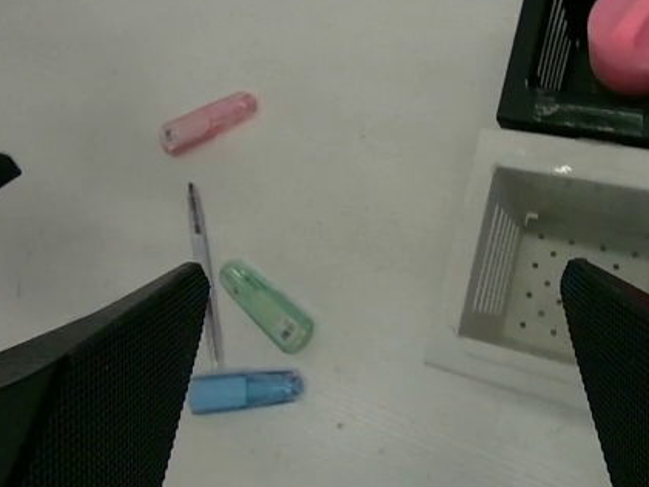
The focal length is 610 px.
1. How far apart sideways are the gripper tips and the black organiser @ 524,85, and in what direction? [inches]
right 2.4 in
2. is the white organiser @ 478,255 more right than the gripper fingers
yes
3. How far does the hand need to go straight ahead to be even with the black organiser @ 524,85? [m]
0.124 m
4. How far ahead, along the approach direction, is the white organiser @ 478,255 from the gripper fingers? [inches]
2.5 in
